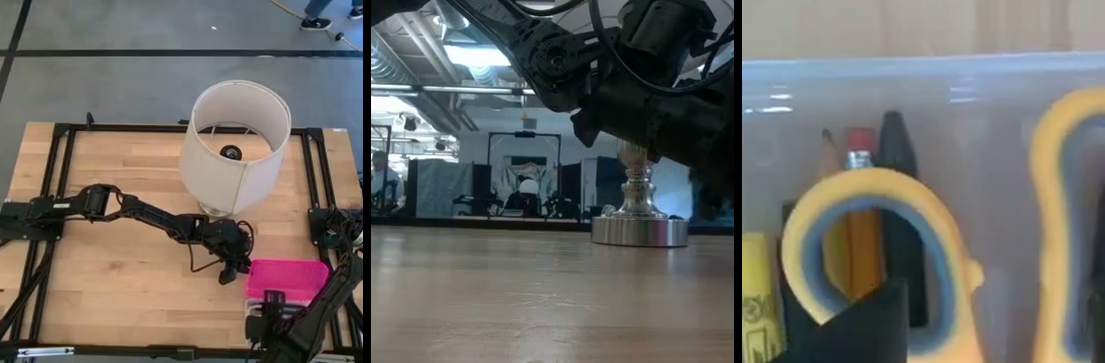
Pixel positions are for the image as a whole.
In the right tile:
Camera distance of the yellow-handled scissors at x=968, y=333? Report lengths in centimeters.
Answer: 11.9 centimeters.
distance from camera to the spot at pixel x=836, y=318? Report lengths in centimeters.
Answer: 8.2 centimeters.
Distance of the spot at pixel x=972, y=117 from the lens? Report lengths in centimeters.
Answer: 13.3 centimeters.
